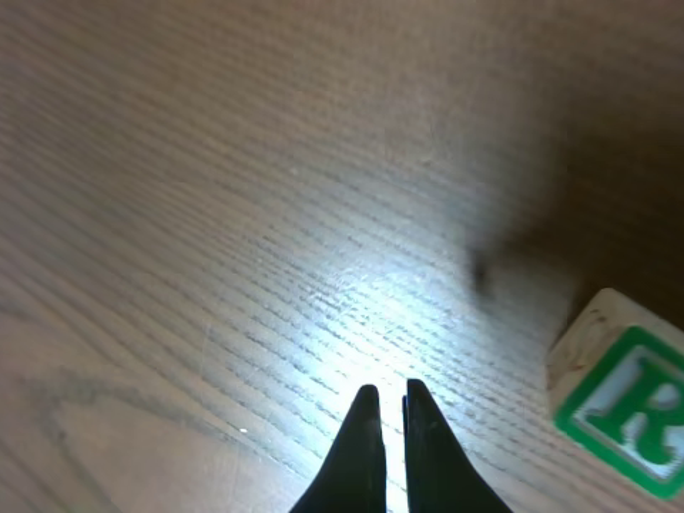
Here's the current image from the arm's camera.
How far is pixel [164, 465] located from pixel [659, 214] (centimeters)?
19.0 cm

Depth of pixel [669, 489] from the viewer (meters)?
0.093 m

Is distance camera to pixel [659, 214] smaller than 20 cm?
yes

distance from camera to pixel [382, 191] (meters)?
0.135 m

